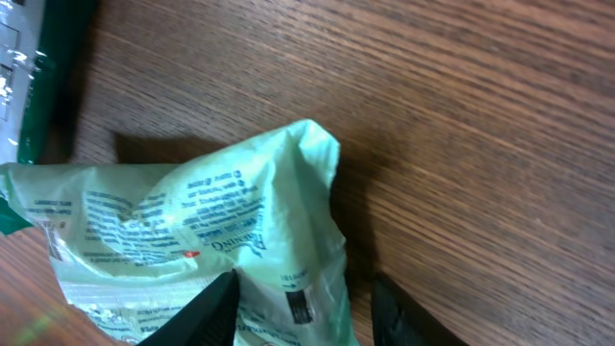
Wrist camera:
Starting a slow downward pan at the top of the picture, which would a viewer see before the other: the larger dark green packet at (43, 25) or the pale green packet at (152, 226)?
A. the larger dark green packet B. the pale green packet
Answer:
A
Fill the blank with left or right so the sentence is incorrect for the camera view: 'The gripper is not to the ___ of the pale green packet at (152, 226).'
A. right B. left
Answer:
A
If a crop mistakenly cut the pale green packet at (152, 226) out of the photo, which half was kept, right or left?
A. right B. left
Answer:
A
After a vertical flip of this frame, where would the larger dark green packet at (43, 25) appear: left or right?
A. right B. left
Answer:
B
